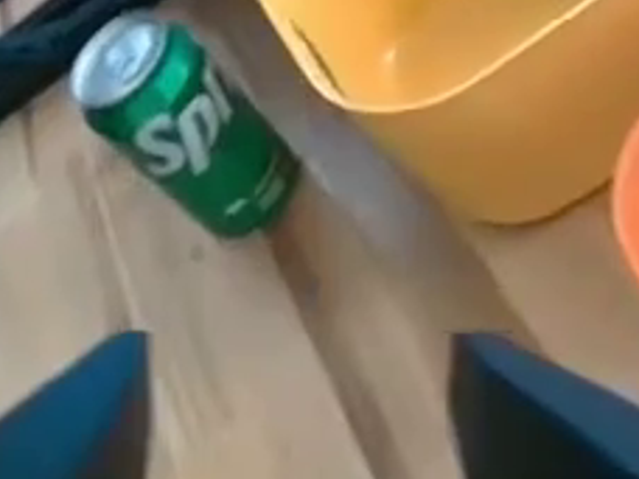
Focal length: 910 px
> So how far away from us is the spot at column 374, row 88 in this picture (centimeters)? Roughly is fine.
It's roughly 48cm from the lens.
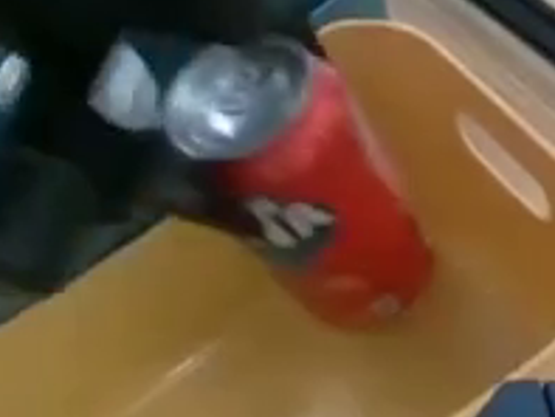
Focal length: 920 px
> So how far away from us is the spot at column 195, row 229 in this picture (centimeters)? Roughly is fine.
It's roughly 42cm from the lens.
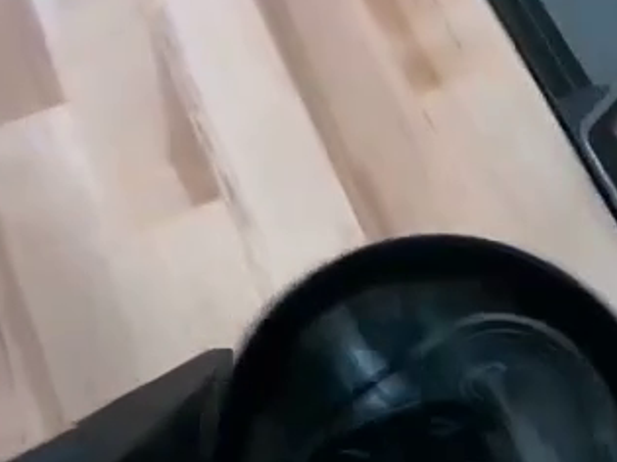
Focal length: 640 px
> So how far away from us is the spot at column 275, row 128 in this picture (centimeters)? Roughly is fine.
It's roughly 26cm from the lens.
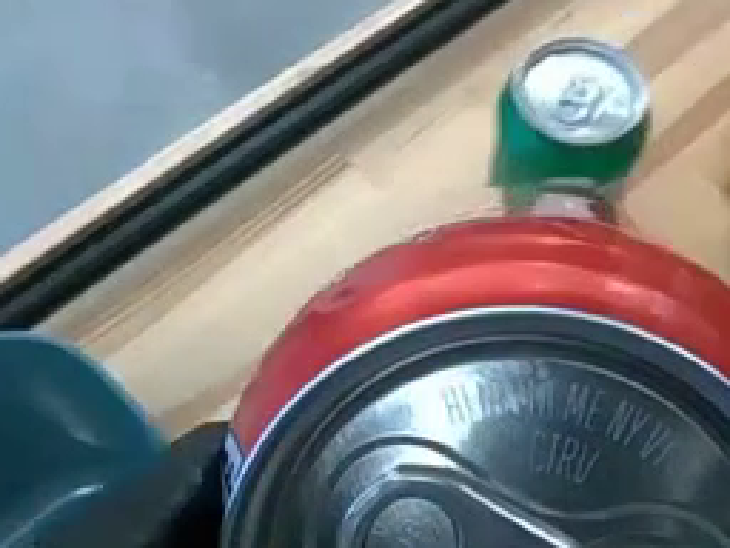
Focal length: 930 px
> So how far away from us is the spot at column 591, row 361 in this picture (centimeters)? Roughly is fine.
It's roughly 7cm from the lens.
